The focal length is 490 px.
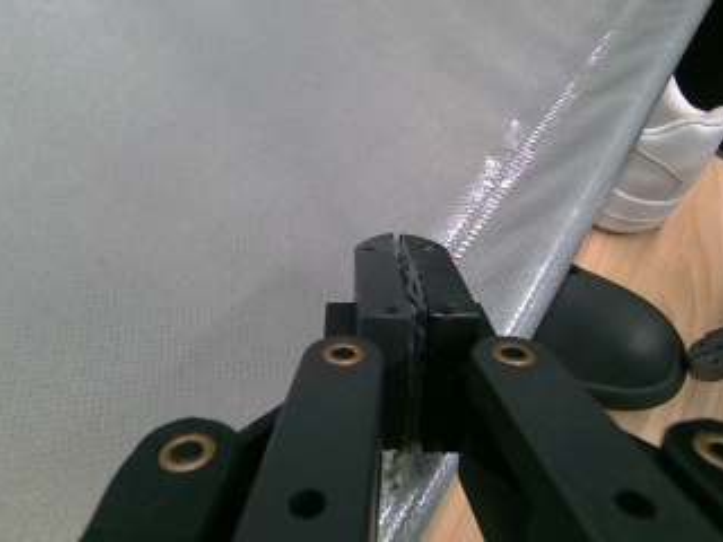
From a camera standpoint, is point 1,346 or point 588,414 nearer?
point 588,414

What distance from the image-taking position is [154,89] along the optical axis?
15.7cm

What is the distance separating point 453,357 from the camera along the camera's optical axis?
82mm

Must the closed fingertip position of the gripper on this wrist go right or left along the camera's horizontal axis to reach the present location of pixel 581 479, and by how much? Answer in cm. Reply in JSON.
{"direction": "right", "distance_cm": 1.6}

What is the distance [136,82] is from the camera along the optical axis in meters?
0.16

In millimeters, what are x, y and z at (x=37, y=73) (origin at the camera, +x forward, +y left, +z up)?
(154, 104, 64)

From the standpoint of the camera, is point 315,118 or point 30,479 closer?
point 30,479

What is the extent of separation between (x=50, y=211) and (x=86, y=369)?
0.06 metres

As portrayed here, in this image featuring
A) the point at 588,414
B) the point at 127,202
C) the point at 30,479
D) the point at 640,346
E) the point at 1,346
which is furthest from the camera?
the point at 640,346

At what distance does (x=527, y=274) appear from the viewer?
0.10 metres

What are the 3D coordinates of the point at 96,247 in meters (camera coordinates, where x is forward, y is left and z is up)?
(0.133, 0.073, 0.007)

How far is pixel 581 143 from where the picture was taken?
0.484 feet

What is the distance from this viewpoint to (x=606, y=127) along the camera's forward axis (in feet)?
0.49

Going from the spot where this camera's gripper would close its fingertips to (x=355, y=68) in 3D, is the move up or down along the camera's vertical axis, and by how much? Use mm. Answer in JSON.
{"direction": "up", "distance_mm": 71}

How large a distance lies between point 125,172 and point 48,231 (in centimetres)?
2.7

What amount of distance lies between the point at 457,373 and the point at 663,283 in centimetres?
36.5

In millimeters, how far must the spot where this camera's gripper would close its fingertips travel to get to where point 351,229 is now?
37

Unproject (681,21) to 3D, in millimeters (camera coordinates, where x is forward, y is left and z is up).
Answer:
(187, -121, 94)

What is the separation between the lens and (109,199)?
140 mm

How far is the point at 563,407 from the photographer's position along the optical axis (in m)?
0.06

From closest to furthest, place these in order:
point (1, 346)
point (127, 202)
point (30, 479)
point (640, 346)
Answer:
point (30, 479)
point (1, 346)
point (127, 202)
point (640, 346)

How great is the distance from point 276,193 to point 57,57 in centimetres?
8.7

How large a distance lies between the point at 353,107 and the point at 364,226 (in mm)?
45

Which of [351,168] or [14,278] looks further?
[351,168]

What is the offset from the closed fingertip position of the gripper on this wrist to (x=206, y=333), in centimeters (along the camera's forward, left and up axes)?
(1.7, 4.8, -1.4)

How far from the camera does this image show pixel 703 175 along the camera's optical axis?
0.45 metres
